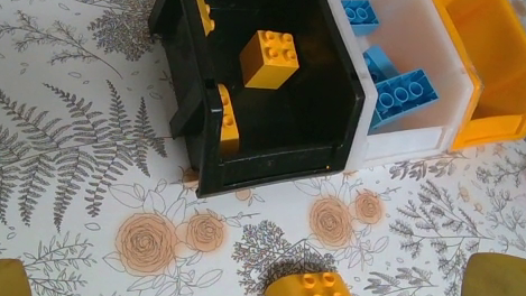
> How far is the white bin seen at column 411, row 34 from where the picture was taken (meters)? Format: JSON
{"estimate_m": 0.405}
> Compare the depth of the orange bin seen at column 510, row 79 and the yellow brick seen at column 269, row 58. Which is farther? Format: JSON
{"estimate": "orange bin"}
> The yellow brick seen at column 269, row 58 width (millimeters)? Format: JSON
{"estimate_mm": 49}
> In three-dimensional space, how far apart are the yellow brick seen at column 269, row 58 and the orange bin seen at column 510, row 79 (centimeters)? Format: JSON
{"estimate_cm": 27.6}
